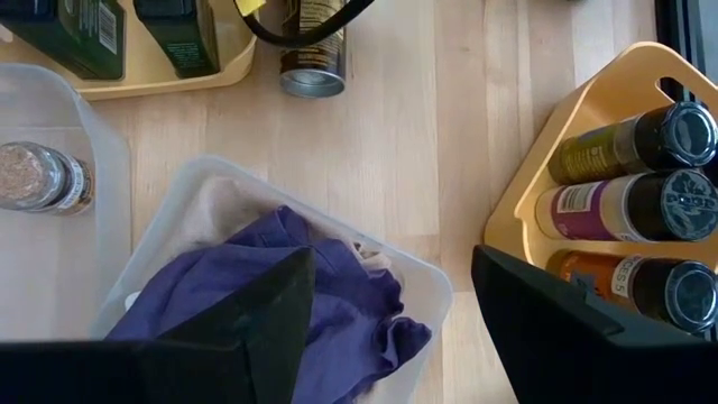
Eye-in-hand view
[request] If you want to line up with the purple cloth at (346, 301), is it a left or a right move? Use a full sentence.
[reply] For alignment with the purple cloth at (346, 301), the direction of travel is left.
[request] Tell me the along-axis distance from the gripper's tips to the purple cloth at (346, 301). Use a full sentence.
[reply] For the fingertips to be even with the purple cloth at (346, 301), the arm must advance 0.093 m.
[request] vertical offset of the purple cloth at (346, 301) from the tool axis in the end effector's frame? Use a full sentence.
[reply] The up/down offset of the purple cloth at (346, 301) from the tool axis, in the gripper frame, is 0.080 m down.
